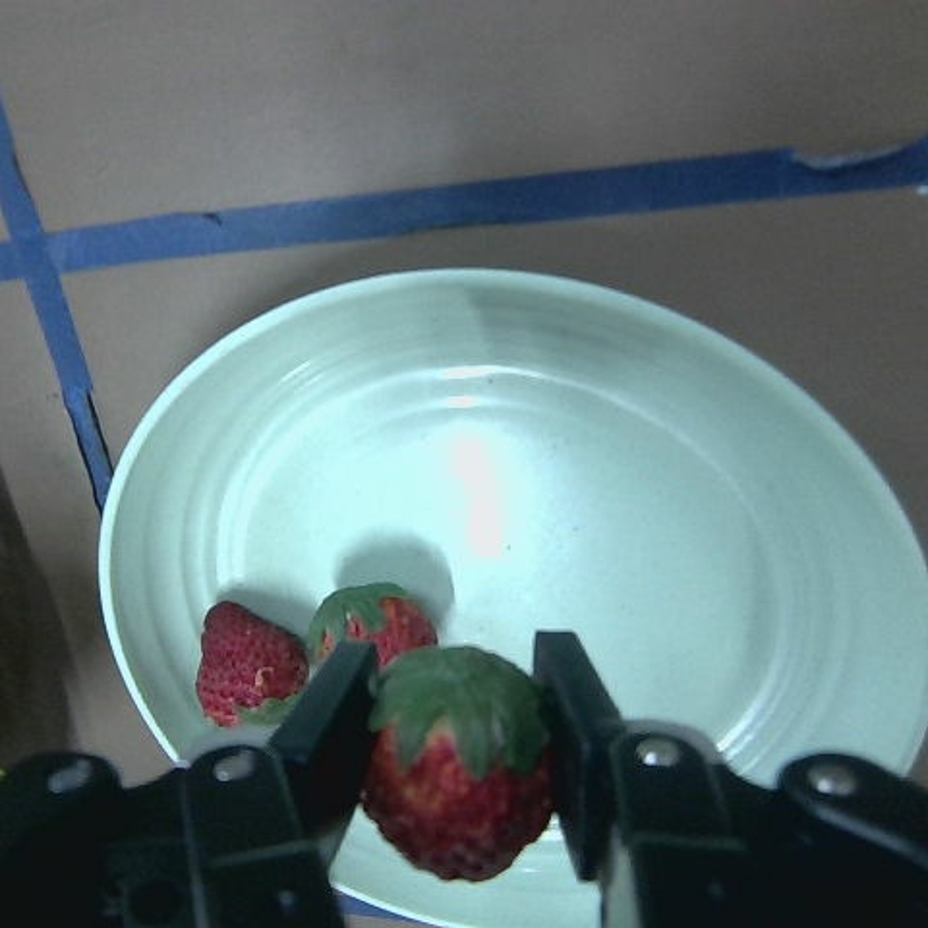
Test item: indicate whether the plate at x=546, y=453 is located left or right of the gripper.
In the photo, the plate is found to the right of the gripper.
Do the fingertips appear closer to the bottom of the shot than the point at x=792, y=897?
No.
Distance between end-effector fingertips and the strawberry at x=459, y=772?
The gap between the jaw tips and the strawberry at x=459, y=772 is about 3 cm.
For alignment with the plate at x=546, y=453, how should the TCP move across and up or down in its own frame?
The alignment correction needed for the plate at x=546, y=453 in the tool frame is 2 cm to the right and 3 cm up.
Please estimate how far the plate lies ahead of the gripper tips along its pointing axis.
The remaining forward travel before the fingers are even with the plate is 6 cm.
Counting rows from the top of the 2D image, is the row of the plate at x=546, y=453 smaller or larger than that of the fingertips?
The row number is smaller for the plate at x=546, y=453.
